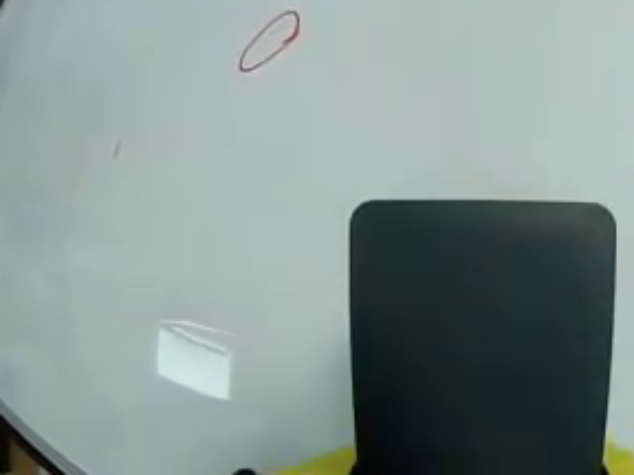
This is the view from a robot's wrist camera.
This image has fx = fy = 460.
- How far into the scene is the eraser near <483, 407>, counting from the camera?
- 74 mm
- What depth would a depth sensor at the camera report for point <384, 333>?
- 81 mm
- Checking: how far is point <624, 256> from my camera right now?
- 157 mm
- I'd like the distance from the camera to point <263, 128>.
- 239 mm
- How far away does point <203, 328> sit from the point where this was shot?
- 242 mm
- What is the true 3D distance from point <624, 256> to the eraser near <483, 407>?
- 128 mm
